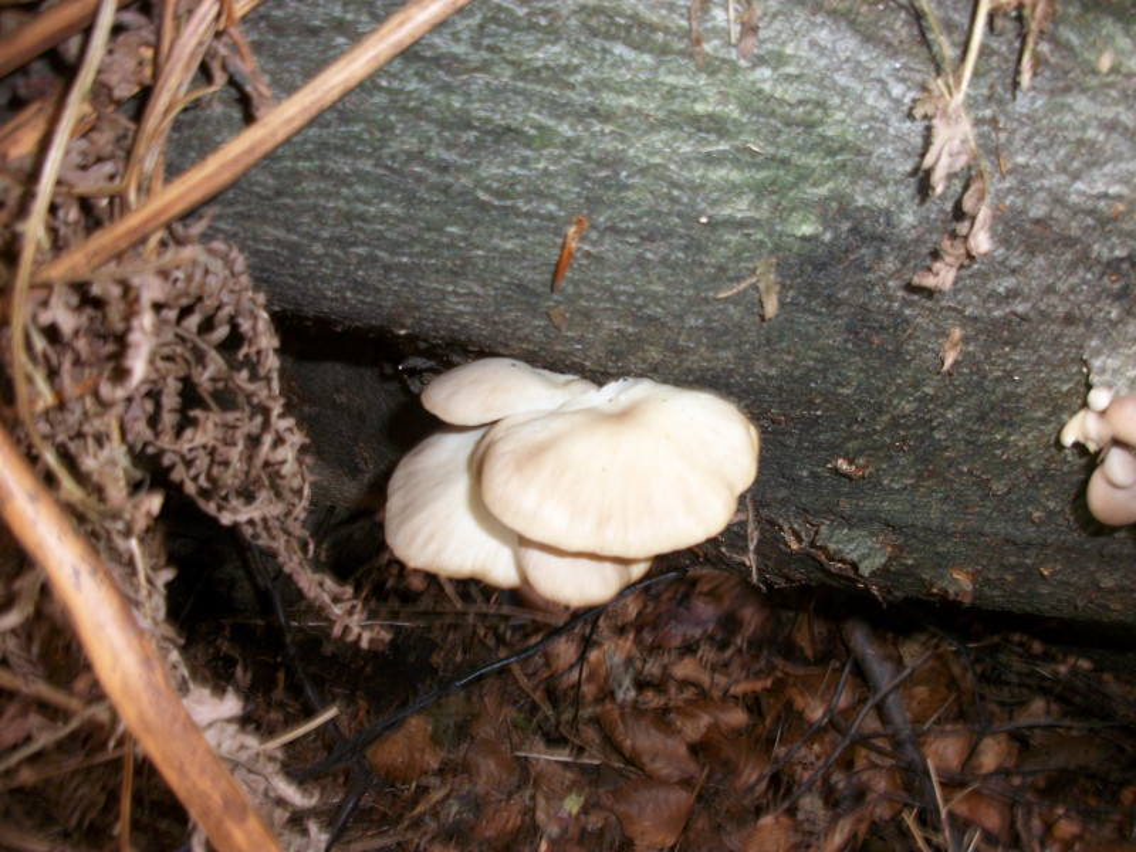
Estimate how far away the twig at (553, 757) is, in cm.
64.6
